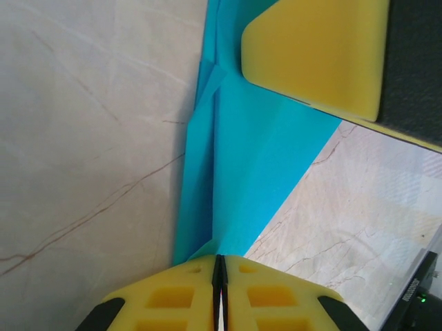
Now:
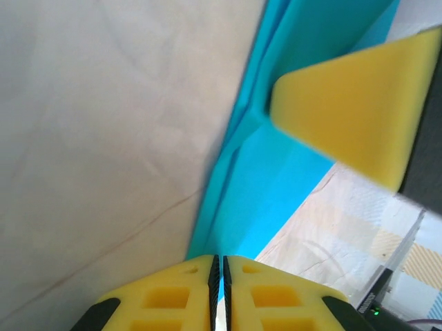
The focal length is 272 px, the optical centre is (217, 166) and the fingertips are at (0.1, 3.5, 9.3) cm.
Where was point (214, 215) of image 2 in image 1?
[198, 184]
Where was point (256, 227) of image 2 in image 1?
[252, 198]
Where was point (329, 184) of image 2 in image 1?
[335, 153]
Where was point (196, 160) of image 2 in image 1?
[166, 125]
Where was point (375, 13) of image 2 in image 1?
out of view
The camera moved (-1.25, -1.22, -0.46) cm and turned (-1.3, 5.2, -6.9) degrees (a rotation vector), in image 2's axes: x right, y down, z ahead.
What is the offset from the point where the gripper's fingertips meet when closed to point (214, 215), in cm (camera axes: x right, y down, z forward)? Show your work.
Match in image 1: (198, 184)
Lens distortion: small
With the camera's turn undone = (198, 184) rotated by (1.3, -5.2, 6.9) degrees = (171, 174)
Shift in x = 171 - 214 = -43 px
Pixels from centre = 171 - 217 = -46 px
Depth = (focal length * move right - pixels from centre * move ahead) / shift = (272 * (-1.25) - (-46) * (-0.46)) / (-43) = (-340 - 21.16) / (-43) = -361.16 / (-43) = 8.4 cm
Right of the camera = (x - centre x) * depth / focal length = (214 - 217) * 8.4 / 272 = -0.1 cm
Down from the camera = (y - centre y) * depth / focal length = (215 - 166) * 8.4 / 272 = 1.5 cm
From the fingertips = (right, down, depth) - fingertips = (-0.1, 1.5, 8.4) - (0.1, 3.5, 9.3) = (-0.2, -2.0, -0.9) cm
Between the fingers? no
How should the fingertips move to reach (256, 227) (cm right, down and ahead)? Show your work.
Match in image 1: (252, 198)
Lens distortion: small
With the camera's turn undone = (252, 198) rotated by (1.3, -5.2, 6.9) degrees = (223, 194)
Shift in x = 223 - 256 = -33 px
Pixels from centre = 223 - 217 = 6 px
Depth = (focal length * move right - pixels from centre * move ahead) / shift = (272 * (-1.25) - 6 * (-0.46)) / (-33) = (-340 - (-2.76)) / (-33) = -337.24 / (-33) = 10.2 cm
Right of the camera = (x - centre x) * depth / focal length = (256 - 217) * 10.2 / 272 = 1.5 cm
Down from the camera = (y - centre y) * depth / focal length = (227 - 166) * 10.2 / 272 = 2.3 cm
From the fingertips = (right, down, depth) - fingertips = (1.5, 2.3, 10.2) - (0.1, 3.5, 9.3) = (1.4, -1.2, 0.9) cm
Between the fingers? maybe
